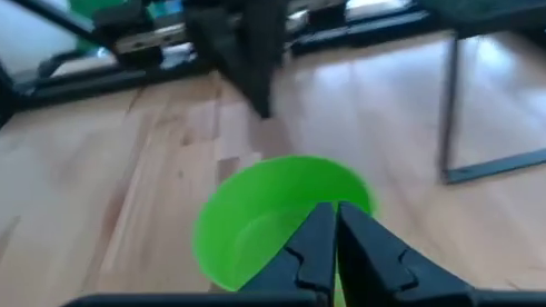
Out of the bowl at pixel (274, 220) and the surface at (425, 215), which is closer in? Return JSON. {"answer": "surface at (425, 215)"}
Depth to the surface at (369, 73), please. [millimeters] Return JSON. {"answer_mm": 469}
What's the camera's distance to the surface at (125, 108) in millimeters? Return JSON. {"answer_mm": 522}
